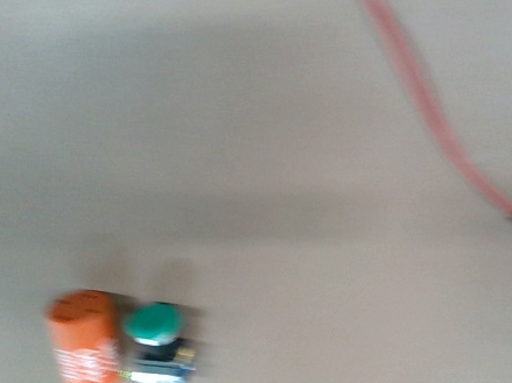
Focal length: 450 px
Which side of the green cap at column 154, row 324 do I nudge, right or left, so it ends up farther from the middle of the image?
right

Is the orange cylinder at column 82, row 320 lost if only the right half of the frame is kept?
yes

